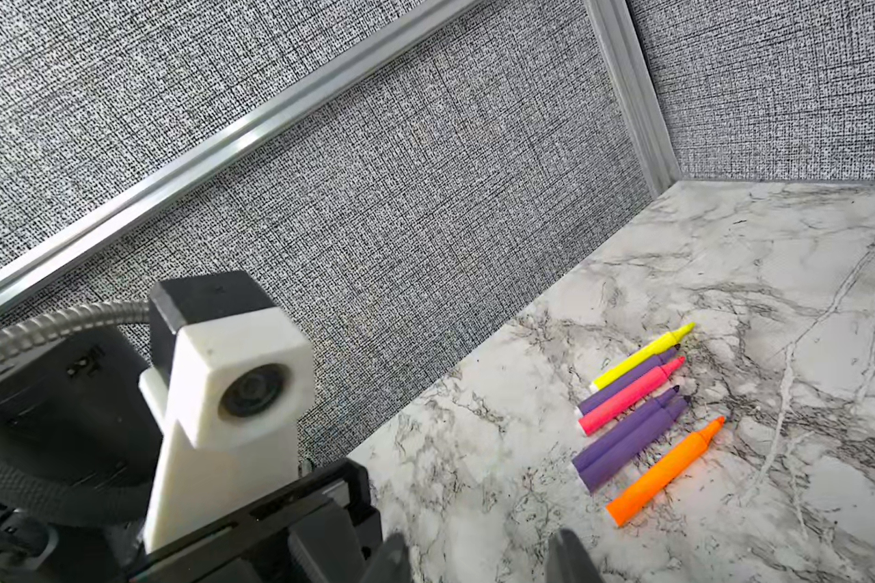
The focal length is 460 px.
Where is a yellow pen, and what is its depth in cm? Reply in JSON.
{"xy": [670, 338], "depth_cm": 46.3}
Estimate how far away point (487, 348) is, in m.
0.653
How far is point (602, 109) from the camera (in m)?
0.753
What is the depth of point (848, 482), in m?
0.296
